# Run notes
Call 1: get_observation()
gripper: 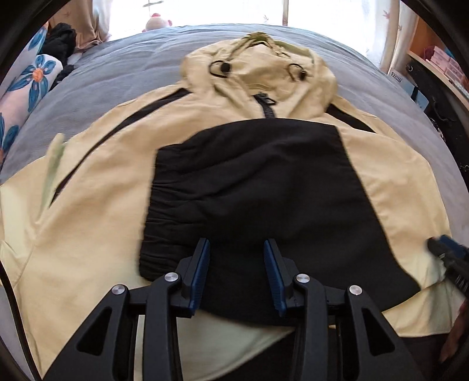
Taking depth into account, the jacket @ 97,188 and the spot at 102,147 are 1.8 in apart.
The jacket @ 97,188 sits 5.1 in from the camera.
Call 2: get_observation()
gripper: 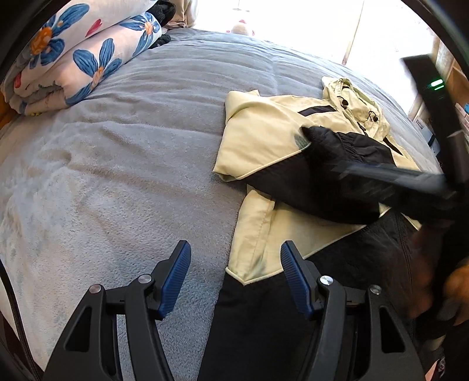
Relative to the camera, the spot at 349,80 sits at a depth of 17.8 in.
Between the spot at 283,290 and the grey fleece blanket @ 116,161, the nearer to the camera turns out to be the spot at 283,290.
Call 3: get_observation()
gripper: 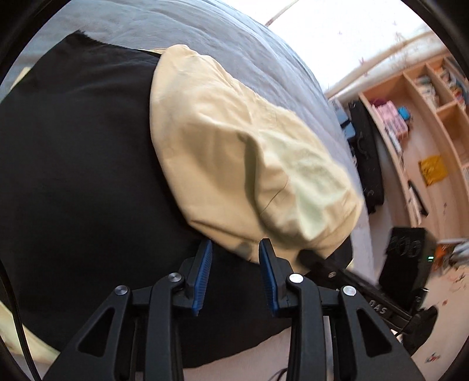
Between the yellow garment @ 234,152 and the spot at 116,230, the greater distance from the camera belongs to the yellow garment @ 234,152.
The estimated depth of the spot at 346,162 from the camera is 23.3 in.
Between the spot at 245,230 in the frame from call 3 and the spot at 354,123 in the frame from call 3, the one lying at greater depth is the spot at 354,123 in the frame from call 3.
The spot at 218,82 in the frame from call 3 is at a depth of 5.7 in.
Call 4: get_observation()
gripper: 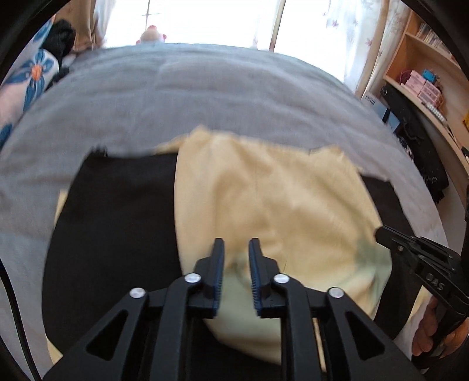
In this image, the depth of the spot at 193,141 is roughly 7.5 in.
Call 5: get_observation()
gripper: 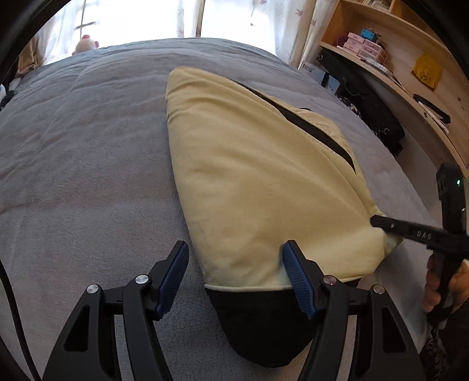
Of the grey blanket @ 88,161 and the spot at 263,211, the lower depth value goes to the spot at 263,211.
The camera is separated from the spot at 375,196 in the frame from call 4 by 9.6 in.
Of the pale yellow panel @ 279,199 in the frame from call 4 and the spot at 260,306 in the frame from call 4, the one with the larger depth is the pale yellow panel @ 279,199 in the frame from call 4.
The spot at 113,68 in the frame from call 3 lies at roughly 4.4 in from the camera.
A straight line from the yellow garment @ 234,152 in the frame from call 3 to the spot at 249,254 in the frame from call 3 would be 3.3 in long.
